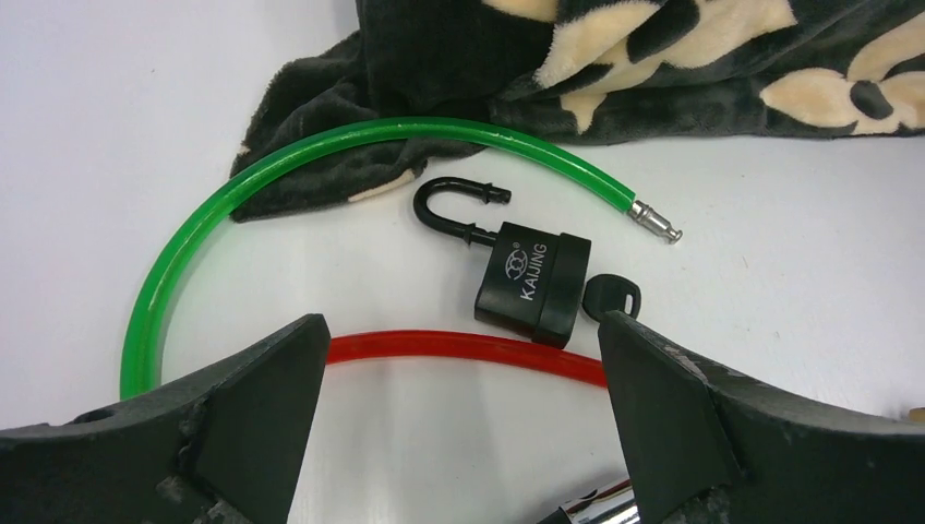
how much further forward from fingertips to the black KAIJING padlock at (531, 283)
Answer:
5.5 cm
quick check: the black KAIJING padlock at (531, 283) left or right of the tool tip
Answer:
Right
